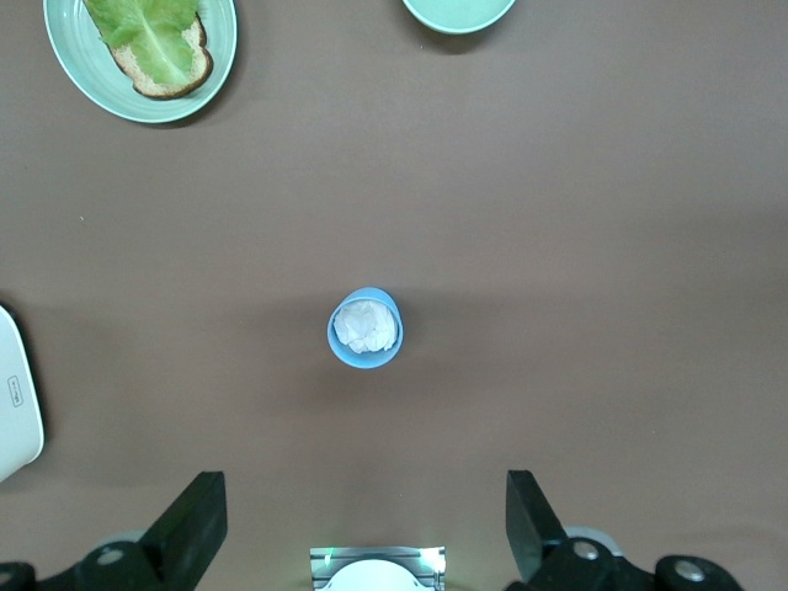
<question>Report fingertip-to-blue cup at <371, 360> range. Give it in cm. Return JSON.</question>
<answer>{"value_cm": 35.3}</answer>
